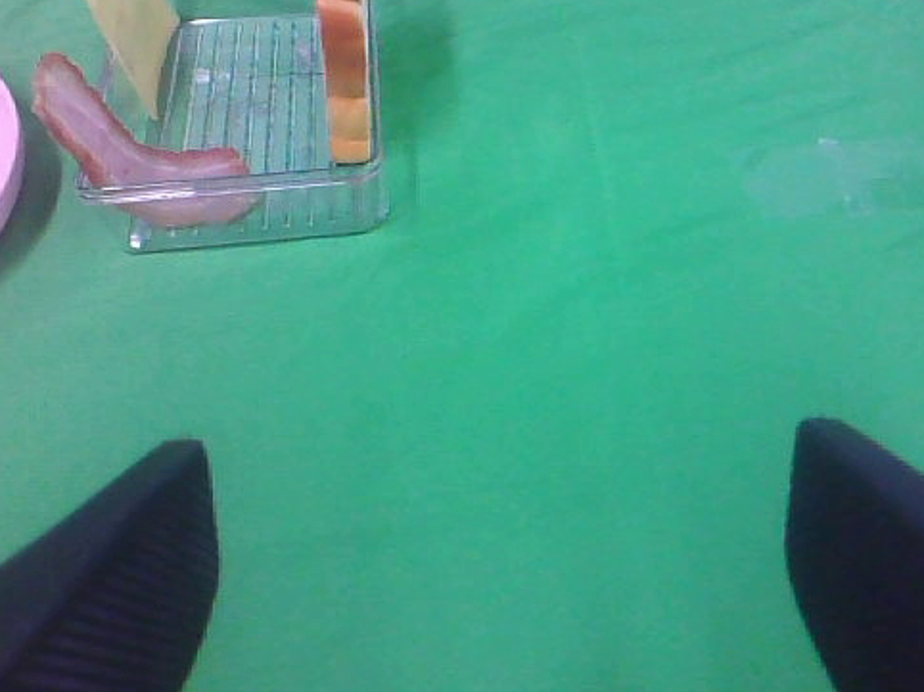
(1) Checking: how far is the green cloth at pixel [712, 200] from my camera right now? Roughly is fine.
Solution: Approx. 47 cm
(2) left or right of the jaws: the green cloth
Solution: Right
